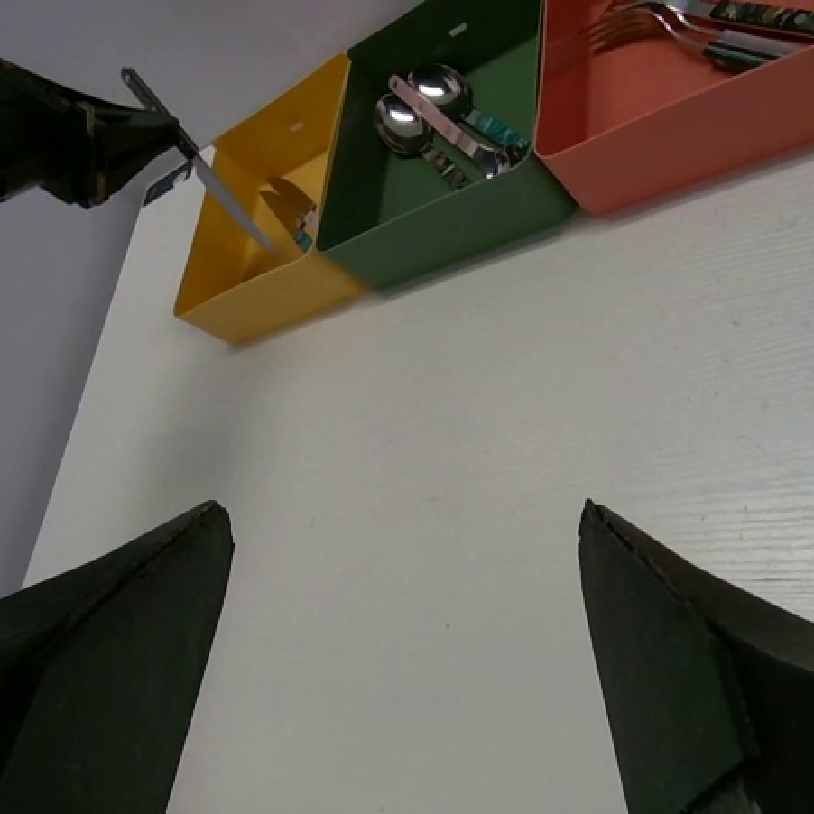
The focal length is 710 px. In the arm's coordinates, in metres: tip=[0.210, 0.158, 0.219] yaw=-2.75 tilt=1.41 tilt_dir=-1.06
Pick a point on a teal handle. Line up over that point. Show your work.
Teal handle: pixel (488, 125)
Where the gripper would land: (730, 667)
Error right in the image ≈ -0.089 m
Error up in the image ≈ 0.381 m
Image right, in the arm's axes = (cos(yaw), sin(yaw)) = (cos(-2.75), sin(-2.75)) = (-0.924, -0.382)
Image up, in the arm's axes = (-sin(yaw), cos(yaw)) = (0.382, -0.924)
Move = error right × image right + error up × image up = -0.089 × (-0.924, -0.382) + 0.381 × (0.382, -0.924) = (0.228, -0.318) m
Target = tip + move = (0.210, 0.158) + (0.228, -0.318) = (0.438, -0.160) m
Length of the move = √(0.228² + (-0.318)²) = 0.391 m
Lined up before moving (within 0.02 m)? 0.391 ≥ 0.02, so no
